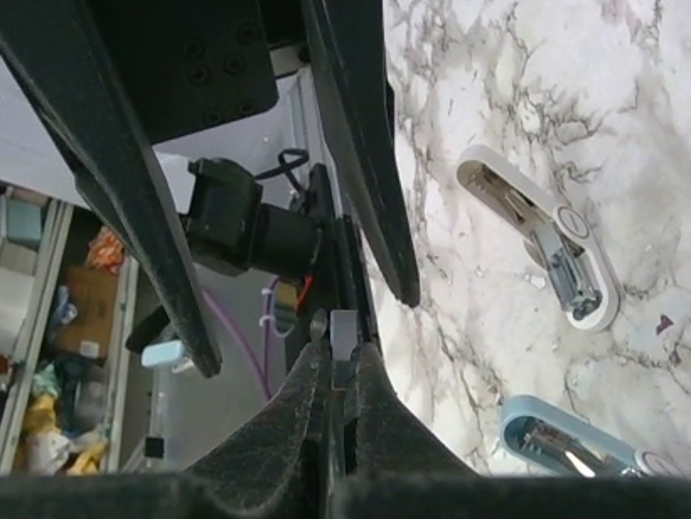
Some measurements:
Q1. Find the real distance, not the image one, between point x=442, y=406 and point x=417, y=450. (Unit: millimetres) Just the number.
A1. 345

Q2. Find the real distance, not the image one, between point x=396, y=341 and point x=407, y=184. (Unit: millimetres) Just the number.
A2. 129

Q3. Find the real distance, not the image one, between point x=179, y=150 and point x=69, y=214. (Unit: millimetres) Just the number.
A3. 2131

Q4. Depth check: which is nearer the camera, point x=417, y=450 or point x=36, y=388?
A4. point x=417, y=450

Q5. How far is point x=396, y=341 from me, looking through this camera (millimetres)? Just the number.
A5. 483

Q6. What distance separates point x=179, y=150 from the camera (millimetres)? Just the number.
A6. 890

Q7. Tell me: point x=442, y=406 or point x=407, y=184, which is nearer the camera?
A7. point x=442, y=406

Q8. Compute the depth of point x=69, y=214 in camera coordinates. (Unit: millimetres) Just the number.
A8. 2808

